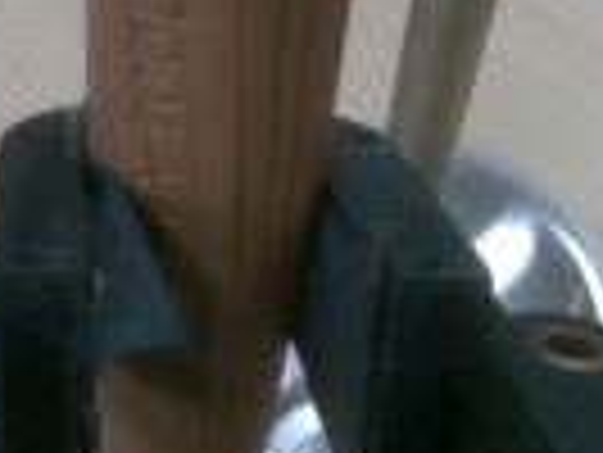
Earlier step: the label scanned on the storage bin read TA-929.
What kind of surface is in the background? A pale, wood-look surface
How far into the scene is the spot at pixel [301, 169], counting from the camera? 0.090 m.
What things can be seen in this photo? A wooden handle with letters pressed into it, dark gripper jaws, a paler rod, and shiny rounded metal are in view.
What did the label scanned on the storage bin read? The label on the storage bin read TA-929.
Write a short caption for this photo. A dark gripper closes around a brown wooden handle, with shiny metal behind it.
